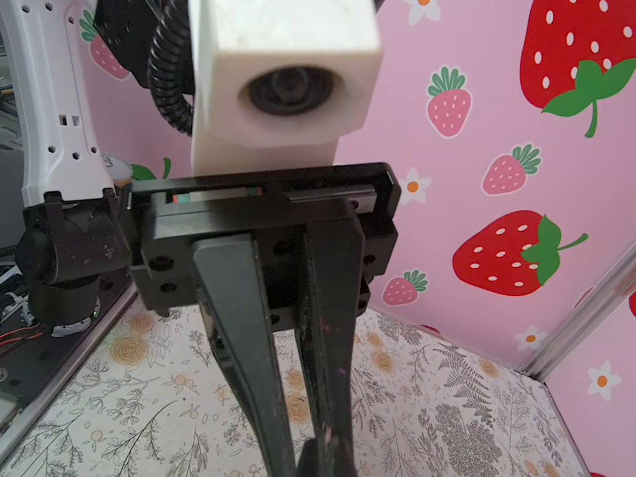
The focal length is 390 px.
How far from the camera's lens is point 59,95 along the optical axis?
1.138 feet

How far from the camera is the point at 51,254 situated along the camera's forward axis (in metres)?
0.351

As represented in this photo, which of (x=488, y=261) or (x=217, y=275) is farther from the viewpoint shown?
(x=488, y=261)

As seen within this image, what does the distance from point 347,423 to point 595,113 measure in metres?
0.671

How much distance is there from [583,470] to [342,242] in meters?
0.699

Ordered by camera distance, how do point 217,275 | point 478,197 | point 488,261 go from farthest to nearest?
point 488,261, point 478,197, point 217,275

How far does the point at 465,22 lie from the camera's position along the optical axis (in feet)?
1.812

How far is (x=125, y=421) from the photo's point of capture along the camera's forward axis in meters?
0.383

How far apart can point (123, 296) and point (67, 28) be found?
28.4 cm

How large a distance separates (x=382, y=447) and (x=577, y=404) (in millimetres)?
444

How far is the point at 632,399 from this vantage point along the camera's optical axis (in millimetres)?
603

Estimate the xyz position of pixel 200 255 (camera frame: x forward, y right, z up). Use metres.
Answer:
(0.127, -0.038, -0.005)

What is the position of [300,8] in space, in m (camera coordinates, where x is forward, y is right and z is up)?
(0.071, -0.003, 0.039)

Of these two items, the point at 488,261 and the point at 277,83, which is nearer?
the point at 277,83

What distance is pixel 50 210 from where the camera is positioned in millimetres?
337

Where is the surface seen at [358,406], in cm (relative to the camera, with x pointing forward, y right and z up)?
(51.4, 5.4, -20.9)

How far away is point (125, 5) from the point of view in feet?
0.692

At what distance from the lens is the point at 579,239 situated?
2.220ft

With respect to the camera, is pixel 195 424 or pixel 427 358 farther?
pixel 427 358

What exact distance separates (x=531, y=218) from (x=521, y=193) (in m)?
0.050

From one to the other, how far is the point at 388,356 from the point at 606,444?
37.9 cm

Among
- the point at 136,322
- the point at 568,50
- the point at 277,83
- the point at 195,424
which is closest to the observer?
the point at 277,83

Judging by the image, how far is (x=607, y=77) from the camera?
564 millimetres
